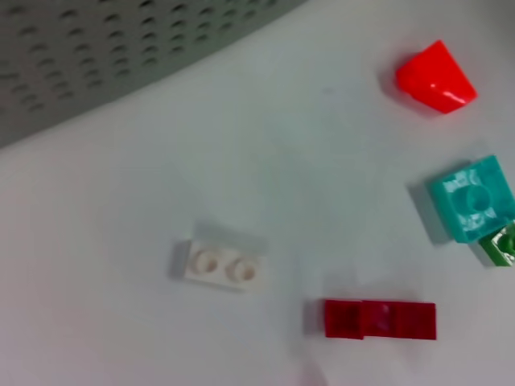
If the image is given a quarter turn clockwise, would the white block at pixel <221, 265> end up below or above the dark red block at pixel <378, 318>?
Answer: Above
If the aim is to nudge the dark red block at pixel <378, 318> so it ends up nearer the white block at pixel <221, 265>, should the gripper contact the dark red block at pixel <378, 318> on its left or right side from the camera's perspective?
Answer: Right
